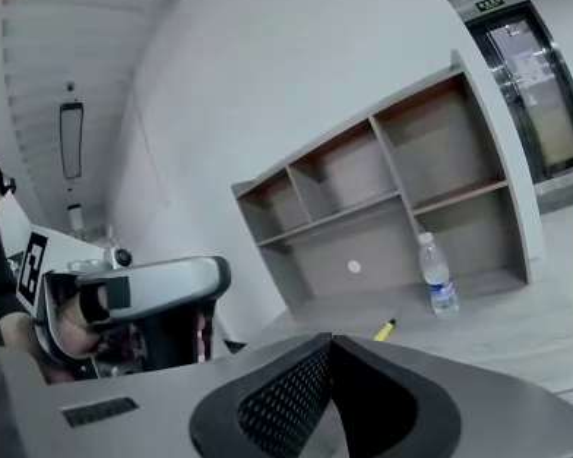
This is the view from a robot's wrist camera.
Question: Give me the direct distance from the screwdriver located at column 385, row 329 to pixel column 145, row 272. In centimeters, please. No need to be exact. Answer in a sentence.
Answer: A string stretched from the screwdriver located at column 385, row 329 to pixel column 145, row 272 would measure 57 centimeters.

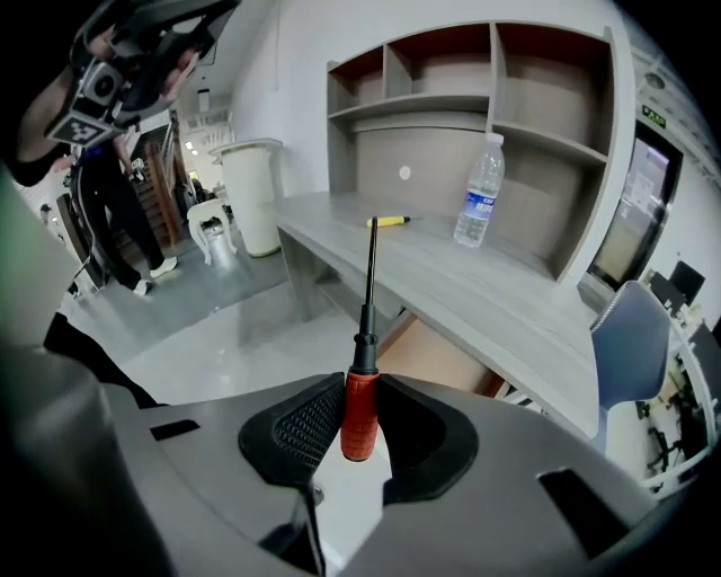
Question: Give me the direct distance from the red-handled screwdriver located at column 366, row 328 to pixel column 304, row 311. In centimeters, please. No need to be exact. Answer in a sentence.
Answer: A string stretched from the red-handled screwdriver located at column 366, row 328 to pixel column 304, row 311 would measure 94 centimeters.

